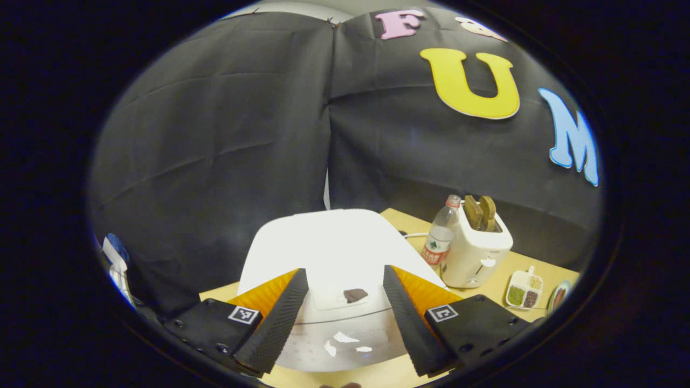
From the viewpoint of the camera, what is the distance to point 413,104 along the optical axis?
38.3 centimetres

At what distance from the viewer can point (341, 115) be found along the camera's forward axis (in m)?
0.557

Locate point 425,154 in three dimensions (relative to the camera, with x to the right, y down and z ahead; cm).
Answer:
(21.9, -13.0, 42.0)

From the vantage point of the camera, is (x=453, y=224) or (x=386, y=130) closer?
(x=453, y=224)

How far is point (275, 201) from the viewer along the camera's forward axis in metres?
0.558

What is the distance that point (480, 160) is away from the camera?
12.51 inches

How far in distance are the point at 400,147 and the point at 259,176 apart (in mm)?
445

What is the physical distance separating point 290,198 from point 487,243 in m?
0.579

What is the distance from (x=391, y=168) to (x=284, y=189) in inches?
14.22

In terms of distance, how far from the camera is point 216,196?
0.428 meters

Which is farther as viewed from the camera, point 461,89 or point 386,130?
point 386,130

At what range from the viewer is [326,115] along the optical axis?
551mm

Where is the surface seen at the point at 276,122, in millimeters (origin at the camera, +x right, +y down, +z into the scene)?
(-216, -267, 467)

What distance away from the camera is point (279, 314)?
0.072 m

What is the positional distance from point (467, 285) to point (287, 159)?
0.627m

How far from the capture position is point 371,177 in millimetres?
584

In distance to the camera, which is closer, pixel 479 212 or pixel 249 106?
pixel 479 212
